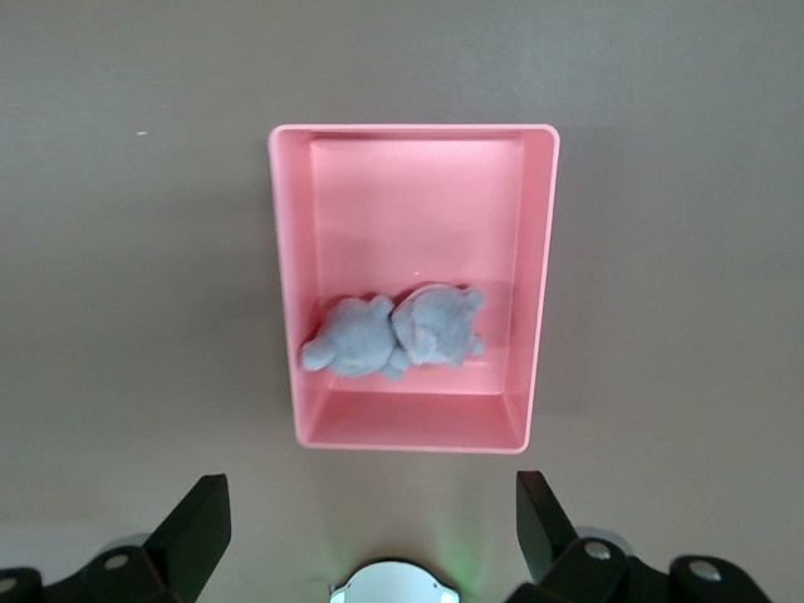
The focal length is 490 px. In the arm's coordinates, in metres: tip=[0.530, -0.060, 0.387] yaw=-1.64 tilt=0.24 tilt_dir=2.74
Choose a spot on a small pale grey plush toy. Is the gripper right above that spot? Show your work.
Small pale grey plush toy: pixel (356, 344)
Where the gripper would land: (419, 240)
Error right in the picture ≈ -0.062 m
Error up in the picture ≈ -0.097 m
Picture right, in the arm's axes = (cos(yaw), sin(yaw)) = (cos(-1.64), sin(-1.64)) = (-0.069, -0.998)
Picture up, in the arm's axes = (-sin(yaw), cos(yaw)) = (0.998, -0.069)
Move = error right × picture right + error up × picture up = -0.062 × (-0.069, -0.998) + (-0.097) × (0.998, -0.069) = (-0.093, 0.069) m
New position = tip + move = (0.530, -0.060) + (-0.093, 0.069) = (0.437, 0.009) m
Distance to move = √((-0.093)² + 0.069²) = 0.116 m
Lined up (within 0.02 m)? 0.116 ≥ 0.02, so no
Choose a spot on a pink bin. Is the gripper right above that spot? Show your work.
Pink bin: pixel (395, 207)
Where the gripper would land: (419, 240)
Error right in the picture ≈ -0.026 m
Error up in the picture ≈ 0.035 m
Picture right, in the arm's axes = (cos(yaw), sin(yaw)) = (cos(-1.64), sin(-1.64)) = (-0.069, -0.998)
Picture up, in the arm's axes = (-sin(yaw), cos(yaw)) = (0.998, -0.069)
Move = error right × picture right + error up × picture up = -0.026 × (-0.069, -0.998) + 0.035 × (0.998, -0.069) = (0.037, 0.024) m
New position = tip + move = (0.530, -0.060) + (0.037, 0.024) = (0.567, -0.036) m
Distance to move = √(0.037² + 0.024²) = 0.044 m
Lined up (within 0.02 m)? 0.044 ≥ 0.02, so no
